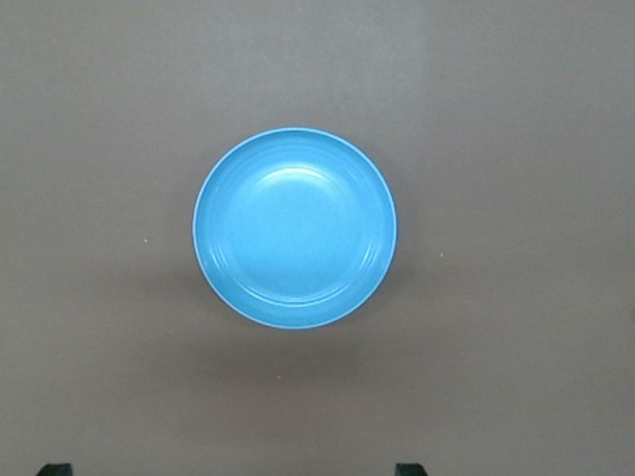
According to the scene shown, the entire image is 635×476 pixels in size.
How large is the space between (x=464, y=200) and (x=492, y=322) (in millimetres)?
133

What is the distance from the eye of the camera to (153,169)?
0.54 metres

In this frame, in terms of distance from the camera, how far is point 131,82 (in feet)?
1.72

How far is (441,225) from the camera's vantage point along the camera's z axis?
561 mm

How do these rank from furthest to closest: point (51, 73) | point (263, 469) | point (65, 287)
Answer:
point (263, 469) > point (65, 287) > point (51, 73)

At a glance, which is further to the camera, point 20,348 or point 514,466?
point 514,466

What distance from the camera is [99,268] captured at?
1.802 feet

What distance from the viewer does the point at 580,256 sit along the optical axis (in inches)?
22.58

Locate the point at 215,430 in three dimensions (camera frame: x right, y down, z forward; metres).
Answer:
(-0.113, 0.213, 0.584)

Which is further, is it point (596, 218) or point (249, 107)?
point (596, 218)

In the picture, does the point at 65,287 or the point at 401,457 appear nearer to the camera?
the point at 65,287

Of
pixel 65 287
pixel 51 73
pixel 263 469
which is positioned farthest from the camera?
pixel 263 469

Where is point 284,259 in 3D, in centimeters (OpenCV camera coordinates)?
(-3.4, 2.2, 55.0)

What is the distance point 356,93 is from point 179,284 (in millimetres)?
260

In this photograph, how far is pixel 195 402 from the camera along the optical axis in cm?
57.7

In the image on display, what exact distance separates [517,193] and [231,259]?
0.29 metres

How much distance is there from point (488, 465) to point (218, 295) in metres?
0.35

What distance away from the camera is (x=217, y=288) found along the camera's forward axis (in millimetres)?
532

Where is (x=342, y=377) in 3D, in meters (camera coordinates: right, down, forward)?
(0.026, 0.150, 0.581)

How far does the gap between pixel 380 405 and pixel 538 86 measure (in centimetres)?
35.7

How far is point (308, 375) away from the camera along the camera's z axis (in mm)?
579

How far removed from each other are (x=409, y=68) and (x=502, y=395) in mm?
354

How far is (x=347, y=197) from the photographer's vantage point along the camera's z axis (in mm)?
544
